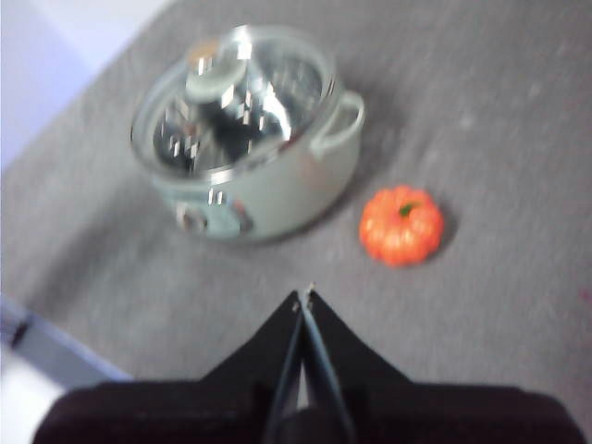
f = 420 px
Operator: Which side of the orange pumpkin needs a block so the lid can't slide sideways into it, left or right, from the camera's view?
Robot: left
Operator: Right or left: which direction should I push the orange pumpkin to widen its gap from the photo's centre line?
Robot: right
